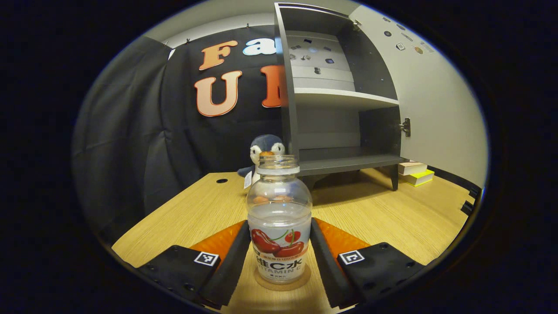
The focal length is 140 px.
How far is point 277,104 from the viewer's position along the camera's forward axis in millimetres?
704

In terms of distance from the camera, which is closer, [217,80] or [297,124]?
[297,124]

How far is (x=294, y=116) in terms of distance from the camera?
0.978ft

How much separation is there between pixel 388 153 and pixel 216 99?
0.898 metres

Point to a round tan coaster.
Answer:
(283, 286)

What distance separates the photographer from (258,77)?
67.3 centimetres

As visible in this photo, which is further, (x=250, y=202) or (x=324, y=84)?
(x=324, y=84)

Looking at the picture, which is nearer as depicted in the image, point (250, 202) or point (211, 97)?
point (250, 202)

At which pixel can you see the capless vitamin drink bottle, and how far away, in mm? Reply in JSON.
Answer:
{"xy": [279, 218], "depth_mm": 107}

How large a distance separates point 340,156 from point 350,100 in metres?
0.203

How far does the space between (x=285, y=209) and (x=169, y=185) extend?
893 millimetres

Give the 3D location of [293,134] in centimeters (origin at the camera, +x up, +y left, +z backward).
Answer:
(6.2, -2.7, -31.2)

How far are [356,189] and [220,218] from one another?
0.457 meters

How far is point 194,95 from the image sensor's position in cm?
68.2

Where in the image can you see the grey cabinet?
(339, 104)

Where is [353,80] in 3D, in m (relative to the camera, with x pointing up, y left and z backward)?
(0.440, -0.357, -0.523)

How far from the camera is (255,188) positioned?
0.406ft

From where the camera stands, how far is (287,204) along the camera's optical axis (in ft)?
0.371

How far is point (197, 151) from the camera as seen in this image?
0.788 meters

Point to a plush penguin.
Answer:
[263,152]

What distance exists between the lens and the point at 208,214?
35.3cm
